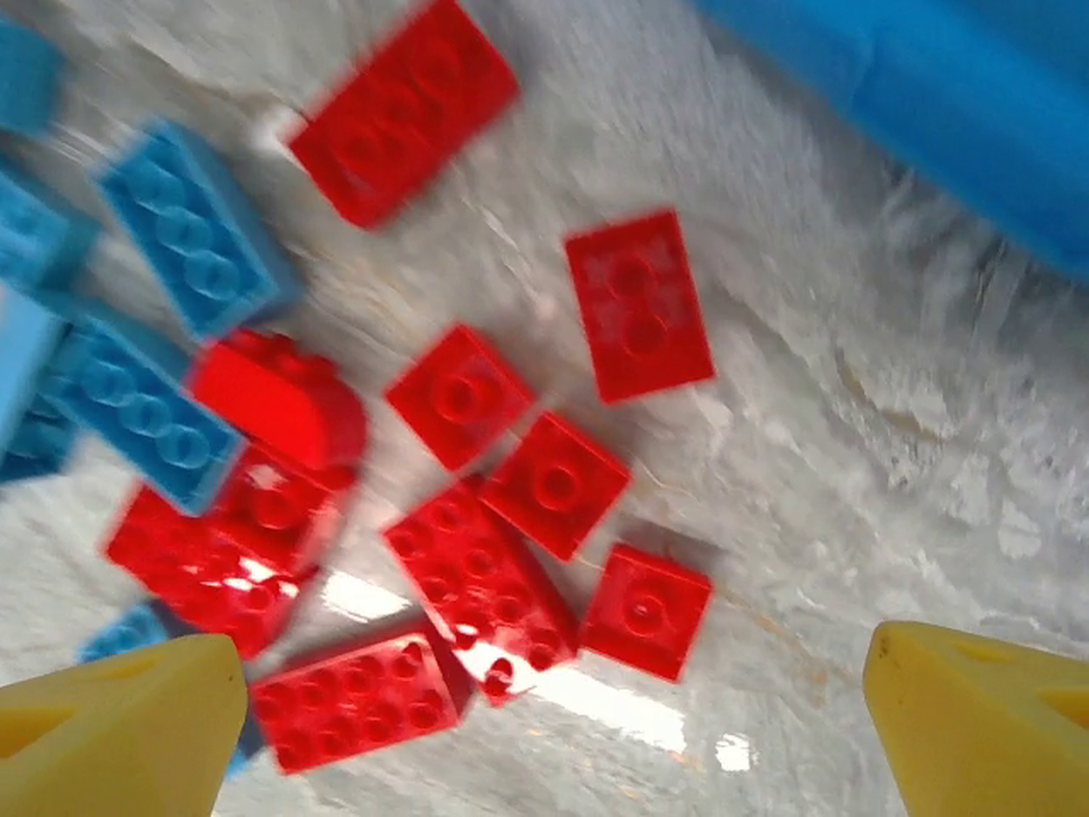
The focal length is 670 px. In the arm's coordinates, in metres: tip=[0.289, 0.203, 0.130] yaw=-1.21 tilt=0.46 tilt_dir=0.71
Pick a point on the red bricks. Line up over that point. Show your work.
Red bricks: at (485, 581)
Spot straight below the gripper: (613, 519)
Gap right in the image: about -0.036 m
Gap up in the image: about -0.015 m
Image right, in the arm's axes = (cos(yaw), sin(yaw)) = (cos(-1.21), sin(-1.21)) = (0.353, -0.936)
Image up, in the arm's axes = (-sin(yaw), cos(yaw)) = (0.936, 0.353)
Move = gap right * image right + gap up * image up = -0.036 * (0.353, -0.936) + (-0.015) * (0.936, 0.353) = (-0.027, 0.028) m
Goal = tip + move = (0.289, 0.203) + (-0.027, 0.028) = (0.262, 0.231) m
Length of the move = sqrt((-0.027)^2 + 0.028^2) = 0.039 m
Lined up to begin with (within 0.02 m)? 0.039 >= 0.02, so no
